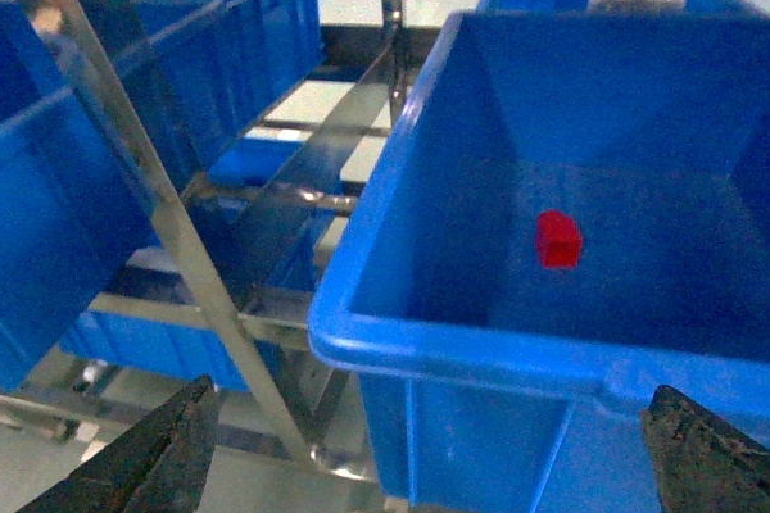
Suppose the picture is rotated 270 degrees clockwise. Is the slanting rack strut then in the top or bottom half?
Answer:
bottom
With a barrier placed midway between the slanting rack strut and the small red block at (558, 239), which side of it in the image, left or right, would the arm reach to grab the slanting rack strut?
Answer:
left
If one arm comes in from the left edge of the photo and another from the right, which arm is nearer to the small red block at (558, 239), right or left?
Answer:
right
